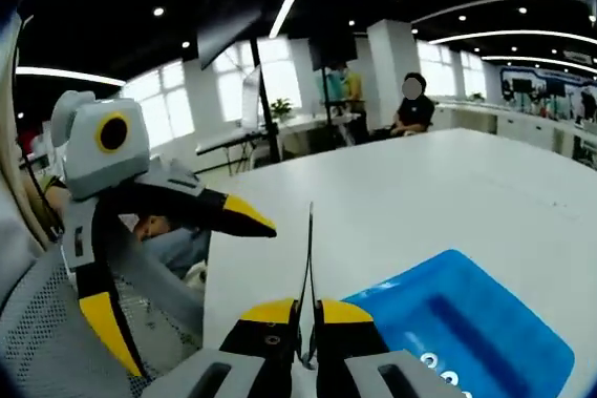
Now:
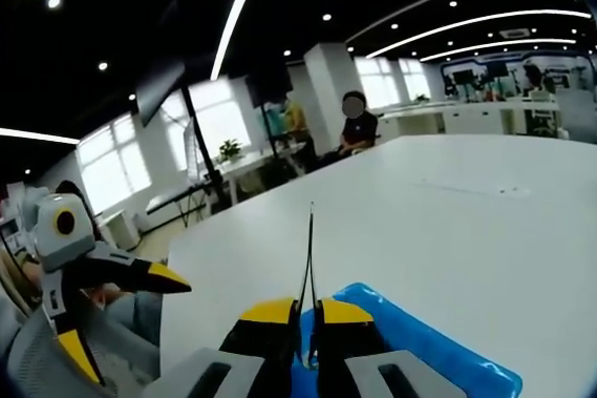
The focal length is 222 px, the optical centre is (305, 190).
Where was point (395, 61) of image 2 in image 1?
[456, 53]
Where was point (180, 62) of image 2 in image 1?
[256, 10]
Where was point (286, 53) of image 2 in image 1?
[351, 22]
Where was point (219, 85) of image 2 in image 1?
[279, 43]
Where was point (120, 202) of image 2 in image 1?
[159, 145]
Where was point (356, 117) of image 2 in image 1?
[413, 98]
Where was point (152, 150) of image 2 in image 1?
[200, 98]
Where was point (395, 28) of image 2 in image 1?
[462, 20]
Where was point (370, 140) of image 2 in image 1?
[424, 125]
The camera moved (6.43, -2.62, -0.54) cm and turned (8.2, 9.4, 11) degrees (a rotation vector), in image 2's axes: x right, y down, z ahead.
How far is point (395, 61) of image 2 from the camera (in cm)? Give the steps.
Same point in image 1: (456, 53)
Lens distortion: too large to triangulate
Estimated depth: about 510.3 cm
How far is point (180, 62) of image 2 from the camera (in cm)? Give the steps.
Same point in image 1: (256, 10)
Lens distortion: too large to triangulate
Estimated depth: about 55.0 cm
